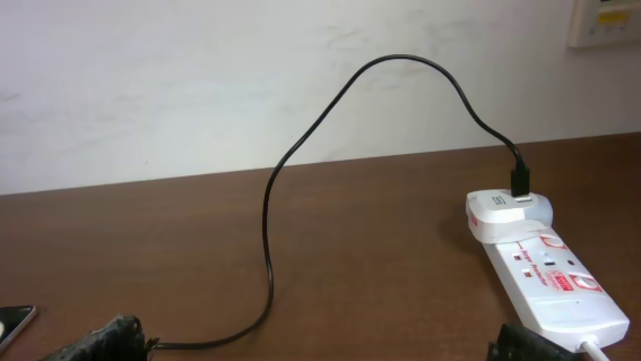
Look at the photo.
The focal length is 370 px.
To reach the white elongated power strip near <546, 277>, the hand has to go right.
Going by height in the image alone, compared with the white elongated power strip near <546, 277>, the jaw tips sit lower.
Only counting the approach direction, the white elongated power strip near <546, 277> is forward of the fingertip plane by 175 mm.
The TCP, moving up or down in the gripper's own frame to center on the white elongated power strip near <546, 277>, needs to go 108 mm down.
